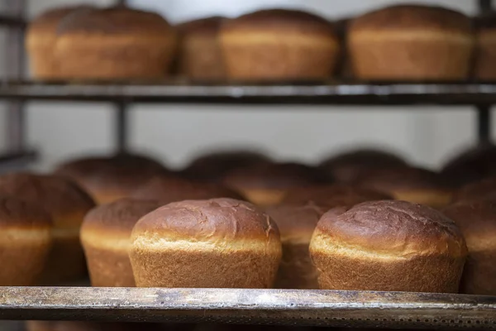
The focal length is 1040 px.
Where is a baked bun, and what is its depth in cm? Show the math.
Position in the image: (388, 249)
Opposite edges: (310, 246), (465, 252)
Apparent size = √((465 - 310)² + (252 - 246)²) = 155 px
Physical size ≈ 20.0 cm
Depth = focal length · physical size / apparent size = 1040 · 20.0 / 155 = 134.2 cm
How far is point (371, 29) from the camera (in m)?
1.631
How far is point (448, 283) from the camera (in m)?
1.360
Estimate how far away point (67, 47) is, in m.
1.663
